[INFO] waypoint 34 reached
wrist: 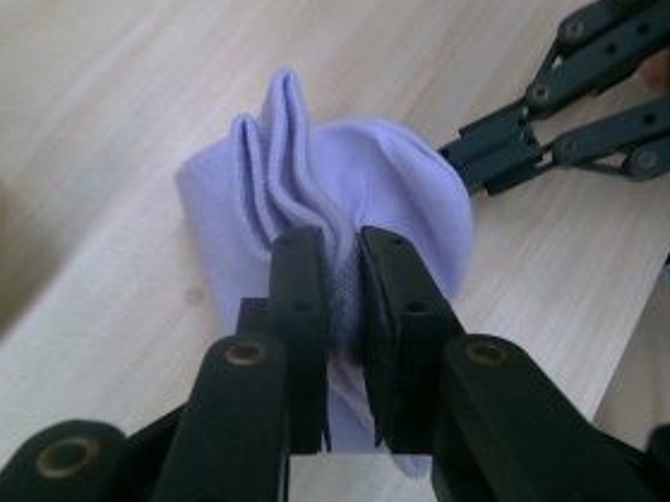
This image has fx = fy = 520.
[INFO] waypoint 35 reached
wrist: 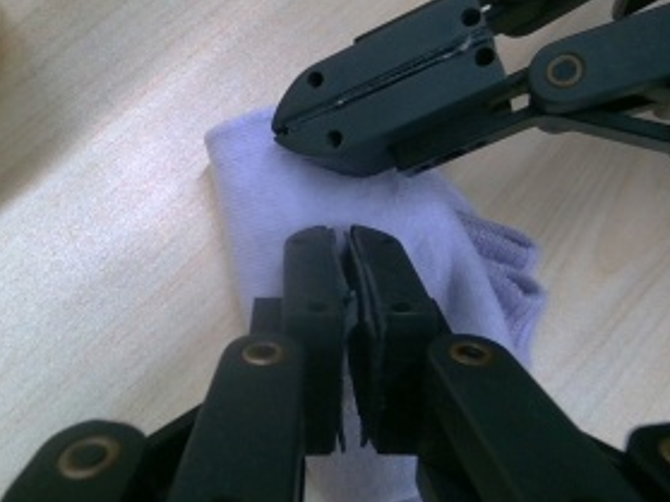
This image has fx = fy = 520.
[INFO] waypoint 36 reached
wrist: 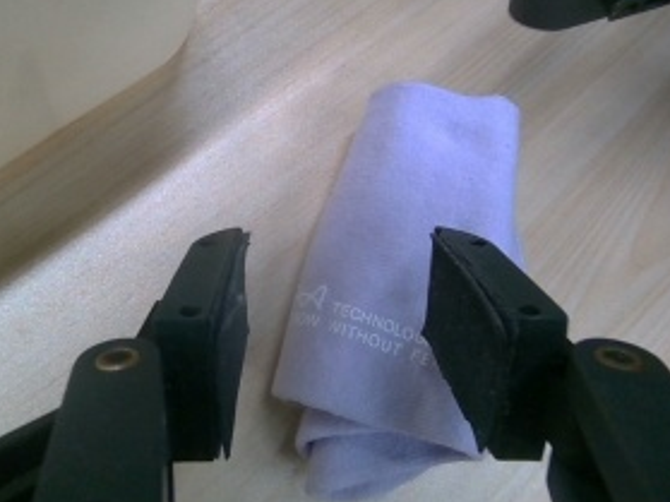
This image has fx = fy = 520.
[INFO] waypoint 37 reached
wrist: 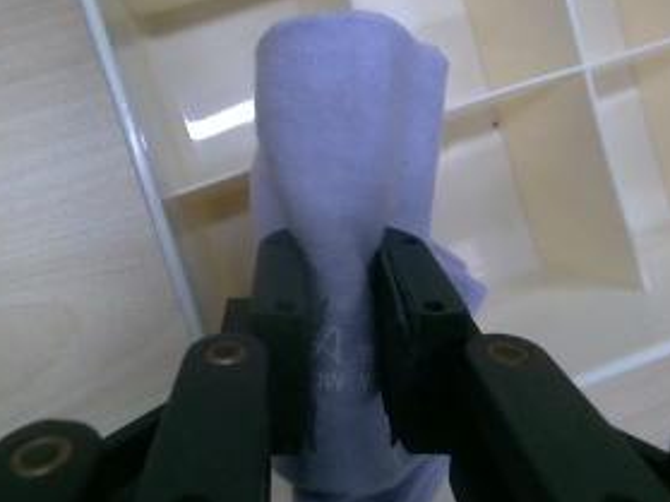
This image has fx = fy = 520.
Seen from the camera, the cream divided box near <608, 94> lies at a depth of 20.0 cm.
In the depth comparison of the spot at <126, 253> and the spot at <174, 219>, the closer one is the spot at <174, 219>.
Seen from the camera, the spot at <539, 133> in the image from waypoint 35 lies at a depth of 15.6 cm.
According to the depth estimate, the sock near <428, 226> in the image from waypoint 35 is 10.1 cm from the camera.
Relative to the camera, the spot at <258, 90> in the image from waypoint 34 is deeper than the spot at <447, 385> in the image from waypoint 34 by 12.6 cm.
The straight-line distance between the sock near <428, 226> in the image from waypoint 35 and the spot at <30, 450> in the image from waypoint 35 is 9.3 cm.
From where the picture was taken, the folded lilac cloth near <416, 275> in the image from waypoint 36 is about 11.5 cm away.
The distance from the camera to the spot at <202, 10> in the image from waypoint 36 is 14.8 cm.
